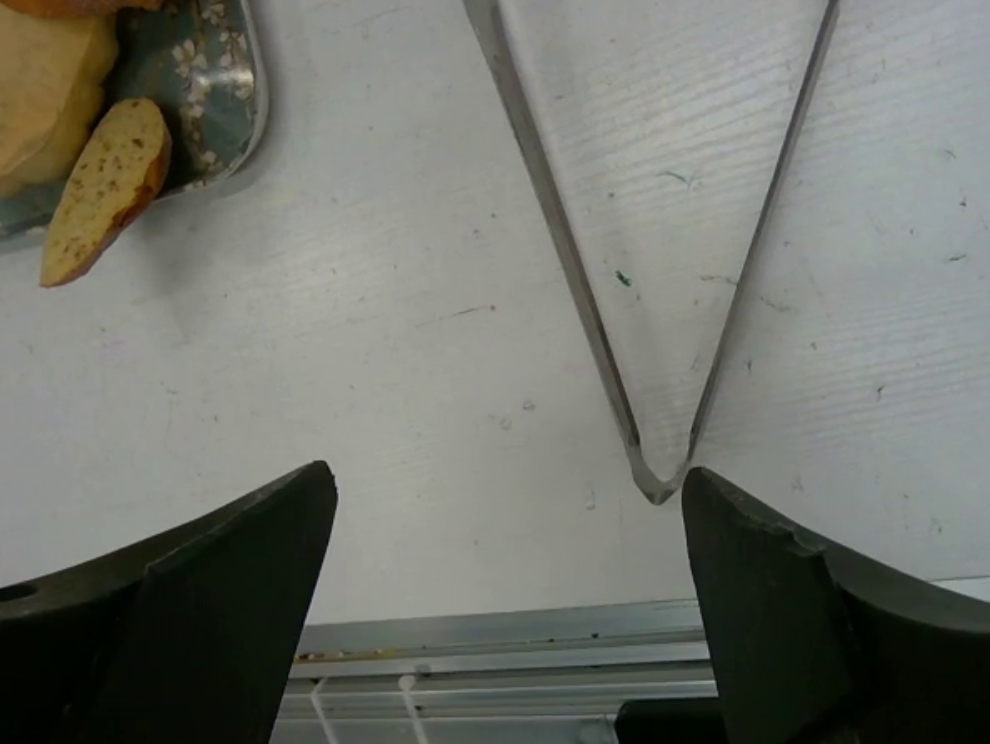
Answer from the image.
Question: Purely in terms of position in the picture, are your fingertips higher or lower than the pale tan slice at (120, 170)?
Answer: lower

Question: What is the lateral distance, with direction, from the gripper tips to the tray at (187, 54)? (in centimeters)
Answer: left 16.3 centimeters

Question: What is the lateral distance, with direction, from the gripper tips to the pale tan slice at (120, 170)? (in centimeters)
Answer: left 18.4 centimeters

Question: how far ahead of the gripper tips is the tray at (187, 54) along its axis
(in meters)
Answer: 0.248 meters

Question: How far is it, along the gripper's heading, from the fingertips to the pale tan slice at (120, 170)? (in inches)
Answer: 7.4 inches

